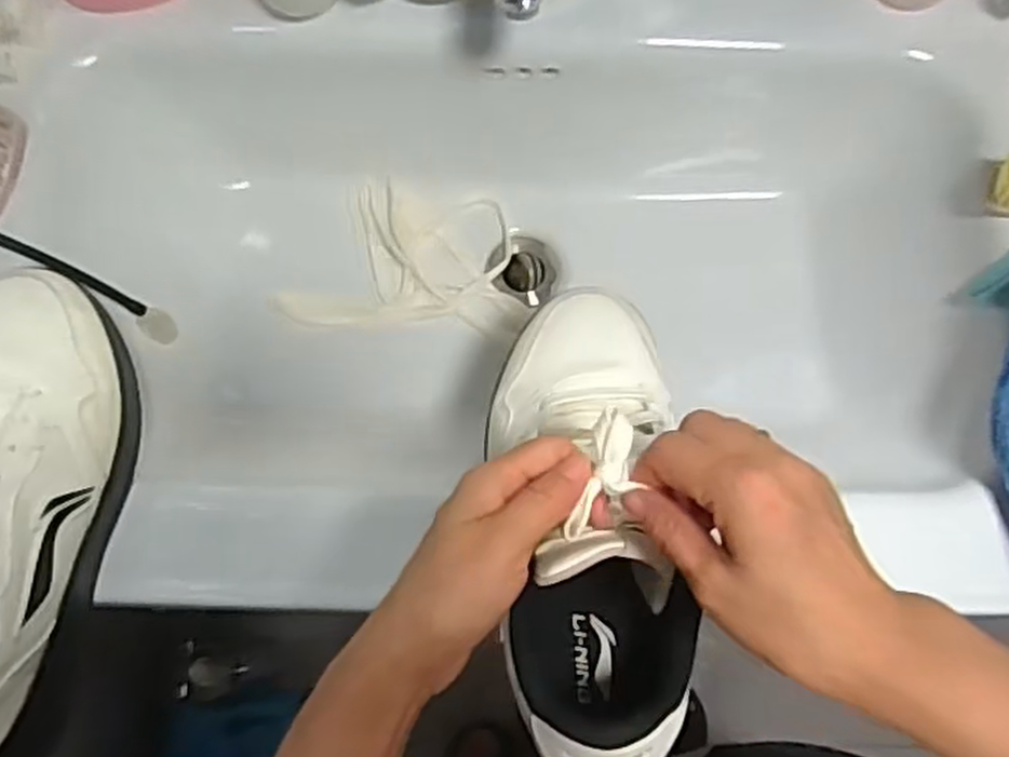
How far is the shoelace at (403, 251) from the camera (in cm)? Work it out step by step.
Opposite edges: (278, 299), (527, 305)
Actual size ≈ 19.4 cm
Size in the image = √((527 - 278)² + (305 - 299)²) = 249 px
Focal length ≈ 860 px
Distance from the camera = focal length × actual size / size in the image = 860 × 19.4 / 249 = 67.0 cm
